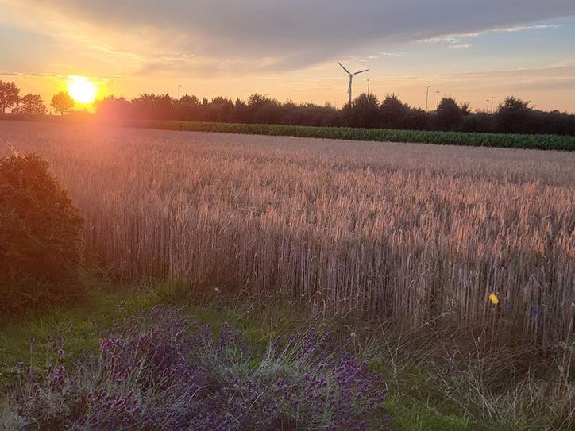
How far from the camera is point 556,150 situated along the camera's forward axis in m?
40.6

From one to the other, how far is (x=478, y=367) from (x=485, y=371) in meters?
0.06

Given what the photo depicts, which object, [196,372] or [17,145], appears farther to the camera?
[17,145]

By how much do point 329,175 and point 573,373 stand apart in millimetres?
9646

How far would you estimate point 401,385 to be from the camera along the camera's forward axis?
4.05 meters

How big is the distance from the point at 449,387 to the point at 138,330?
2412mm

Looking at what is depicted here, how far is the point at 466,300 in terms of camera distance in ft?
14.8

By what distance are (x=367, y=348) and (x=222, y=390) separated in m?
1.54

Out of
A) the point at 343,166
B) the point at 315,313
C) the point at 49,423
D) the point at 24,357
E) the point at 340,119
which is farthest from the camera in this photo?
the point at 340,119

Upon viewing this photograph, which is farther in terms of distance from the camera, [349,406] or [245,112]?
[245,112]

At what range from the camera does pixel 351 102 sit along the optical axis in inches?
2615

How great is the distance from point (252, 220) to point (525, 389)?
3207 mm

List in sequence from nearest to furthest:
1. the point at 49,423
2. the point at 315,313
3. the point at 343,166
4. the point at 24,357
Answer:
the point at 49,423, the point at 24,357, the point at 315,313, the point at 343,166

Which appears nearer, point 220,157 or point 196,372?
point 196,372

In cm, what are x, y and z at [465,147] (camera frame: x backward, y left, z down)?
(-3797, -1202, -461)

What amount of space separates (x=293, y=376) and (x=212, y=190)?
260 inches

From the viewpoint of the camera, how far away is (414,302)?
4725mm

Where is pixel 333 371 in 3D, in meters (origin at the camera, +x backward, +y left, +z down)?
(-3.56, -0.29, 0.99)

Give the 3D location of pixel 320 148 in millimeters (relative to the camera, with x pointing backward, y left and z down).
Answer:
(-29071, -1707, -3507)

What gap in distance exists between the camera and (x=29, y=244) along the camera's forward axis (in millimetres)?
4982

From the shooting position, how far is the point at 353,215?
7425 millimetres

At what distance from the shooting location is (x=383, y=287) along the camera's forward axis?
16.6ft

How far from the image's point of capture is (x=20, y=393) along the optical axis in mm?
3394
